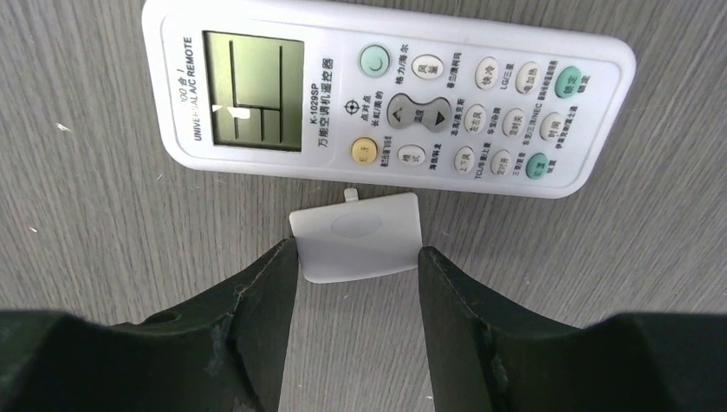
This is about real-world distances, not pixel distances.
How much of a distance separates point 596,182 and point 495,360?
124 millimetres

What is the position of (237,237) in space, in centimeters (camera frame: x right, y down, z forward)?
(-5.1, 1.3, 15.1)

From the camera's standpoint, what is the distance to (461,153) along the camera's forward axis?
0.358 ft

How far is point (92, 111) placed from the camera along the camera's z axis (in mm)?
123

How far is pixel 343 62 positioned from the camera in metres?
0.10

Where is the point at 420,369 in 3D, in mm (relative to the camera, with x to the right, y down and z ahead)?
(13, 37, 84)

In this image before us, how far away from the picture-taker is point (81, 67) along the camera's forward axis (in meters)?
0.12

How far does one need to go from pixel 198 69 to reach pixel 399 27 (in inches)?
2.09

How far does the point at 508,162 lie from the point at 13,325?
0.361 ft

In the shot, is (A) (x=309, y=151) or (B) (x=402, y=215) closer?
(A) (x=309, y=151)

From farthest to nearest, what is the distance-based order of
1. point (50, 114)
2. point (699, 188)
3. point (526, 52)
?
point (699, 188) → point (50, 114) → point (526, 52)

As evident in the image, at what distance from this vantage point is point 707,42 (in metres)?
0.12

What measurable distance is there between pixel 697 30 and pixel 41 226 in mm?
241

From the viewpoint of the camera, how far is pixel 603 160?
5.45 inches

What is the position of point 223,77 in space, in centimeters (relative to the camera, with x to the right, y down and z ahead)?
(-3.7, -3.4, 9.9)

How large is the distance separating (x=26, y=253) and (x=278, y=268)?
119 mm

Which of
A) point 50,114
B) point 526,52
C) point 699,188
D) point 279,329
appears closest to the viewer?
point 279,329

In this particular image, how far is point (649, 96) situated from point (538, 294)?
0.09m

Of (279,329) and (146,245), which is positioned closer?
(279,329)

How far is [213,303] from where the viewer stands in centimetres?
8.0

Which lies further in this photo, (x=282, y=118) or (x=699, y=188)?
(x=699, y=188)

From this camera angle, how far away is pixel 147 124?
0.414 ft

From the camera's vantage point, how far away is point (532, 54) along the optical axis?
98 mm
